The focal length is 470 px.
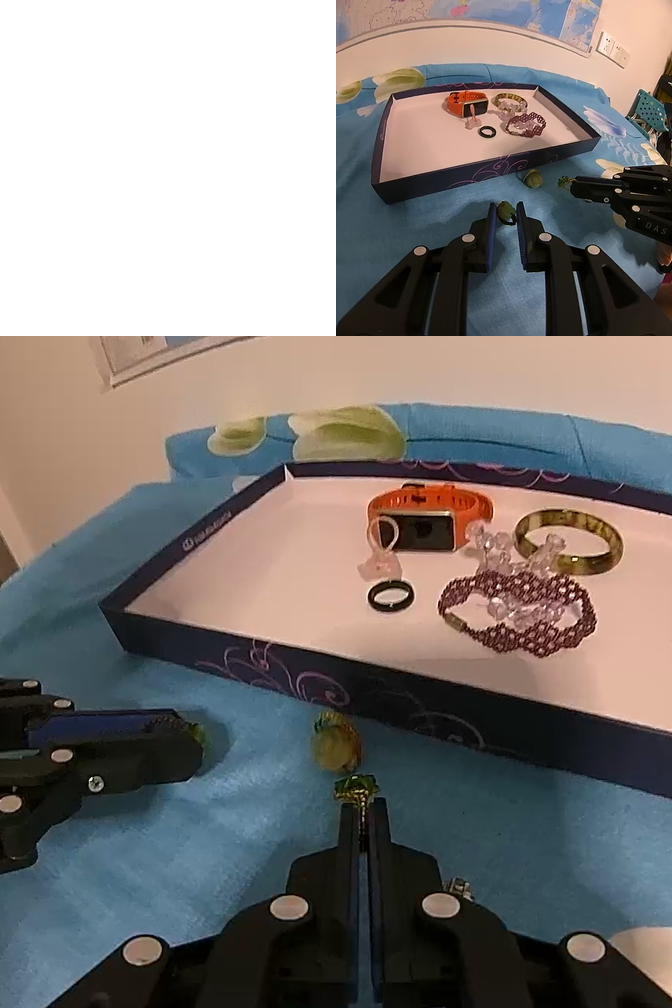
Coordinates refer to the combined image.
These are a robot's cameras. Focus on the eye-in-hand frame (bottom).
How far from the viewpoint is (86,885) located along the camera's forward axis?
14.4 cm

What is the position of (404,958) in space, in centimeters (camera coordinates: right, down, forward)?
(1.1, 4.8, 6.7)

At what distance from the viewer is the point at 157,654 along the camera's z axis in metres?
0.229

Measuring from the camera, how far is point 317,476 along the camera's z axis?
325 millimetres

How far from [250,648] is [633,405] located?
32.4 centimetres

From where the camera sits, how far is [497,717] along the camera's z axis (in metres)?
0.136

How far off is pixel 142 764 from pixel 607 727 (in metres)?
0.142

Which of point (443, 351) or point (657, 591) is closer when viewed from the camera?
point (657, 591)

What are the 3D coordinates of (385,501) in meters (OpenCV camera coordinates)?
(0.030, -0.107, 0.278)

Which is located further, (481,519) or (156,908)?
(481,519)

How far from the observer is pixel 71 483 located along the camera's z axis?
75.2cm

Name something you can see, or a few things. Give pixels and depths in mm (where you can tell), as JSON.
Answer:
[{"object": "blue flowered cloth", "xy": [583, 860], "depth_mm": 116}, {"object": "black ring", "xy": [392, 597]}, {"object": "gold bangle", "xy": [568, 541]}, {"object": "orange watch", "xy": [423, 518], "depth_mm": 234}, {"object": "purple beaded bracelet", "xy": [515, 613]}, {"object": "dark blue tray", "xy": [507, 708], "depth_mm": 131}]

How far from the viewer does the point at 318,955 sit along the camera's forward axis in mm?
69

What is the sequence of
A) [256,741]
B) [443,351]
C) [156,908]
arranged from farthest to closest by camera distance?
1. [443,351]
2. [256,741]
3. [156,908]

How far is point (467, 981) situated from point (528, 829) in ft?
0.268

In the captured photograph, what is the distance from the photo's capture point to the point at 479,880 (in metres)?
0.121

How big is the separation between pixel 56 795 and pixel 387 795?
0.104 metres

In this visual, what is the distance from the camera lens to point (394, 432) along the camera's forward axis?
363 millimetres
